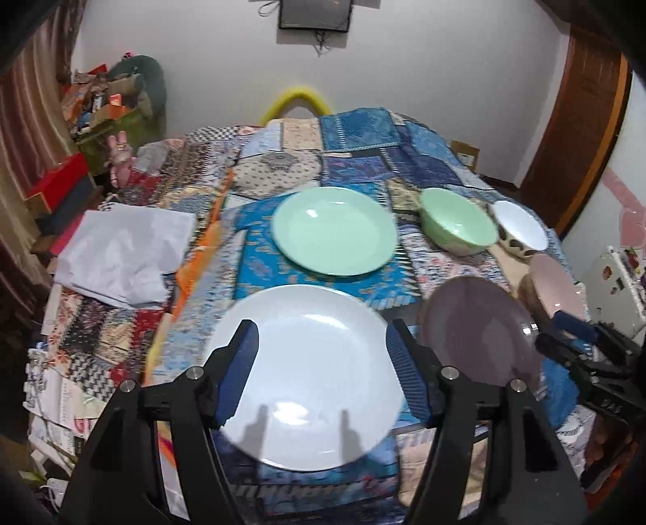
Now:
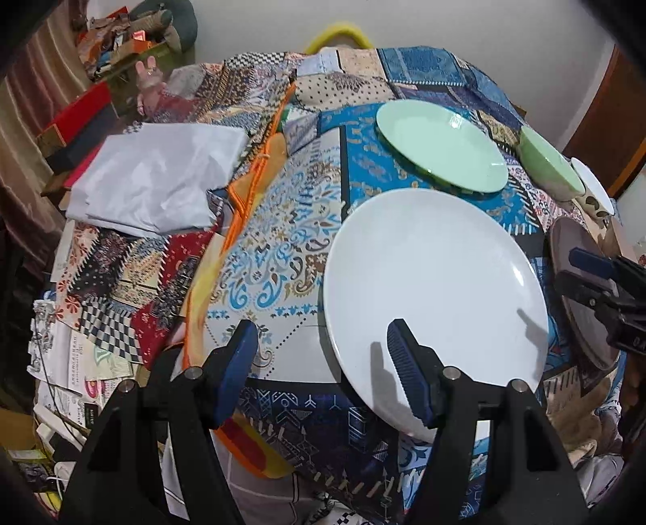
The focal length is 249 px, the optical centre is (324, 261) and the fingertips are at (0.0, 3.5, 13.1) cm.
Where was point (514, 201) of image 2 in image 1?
[394, 275]
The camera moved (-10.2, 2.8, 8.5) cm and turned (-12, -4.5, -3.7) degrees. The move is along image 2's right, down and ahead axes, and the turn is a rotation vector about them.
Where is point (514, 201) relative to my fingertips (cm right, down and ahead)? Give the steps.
Match in image 1: (394, 275)
Lens distortion: too large to triangulate
Depth by eye ~ 21.3 cm
Right of the camera ~ 21.5 cm
Down from the camera ~ -6.7 cm
Offset = (right, down, depth) - fingertips = (21.5, -6.7, 21.3) - (0.0, 3.5, 13.1) = (21.5, -10.2, 8.2) cm
Would closing now pinch that exact spot? no
